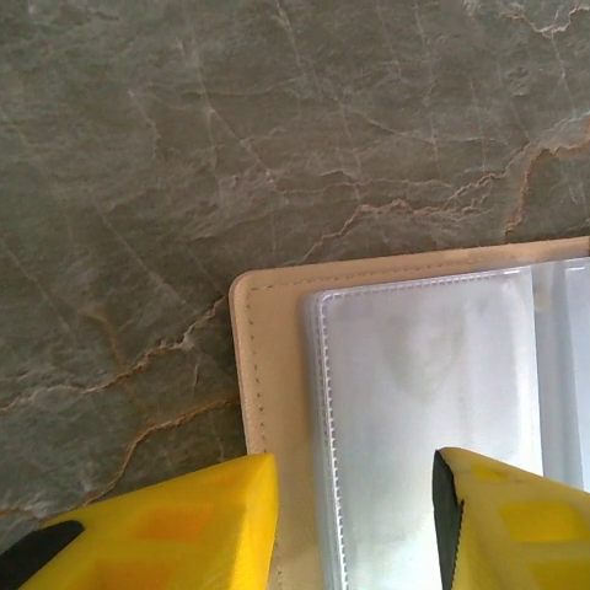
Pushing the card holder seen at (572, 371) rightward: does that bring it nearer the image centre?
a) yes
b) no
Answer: b) no
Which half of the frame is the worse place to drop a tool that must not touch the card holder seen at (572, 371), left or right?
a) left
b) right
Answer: b) right
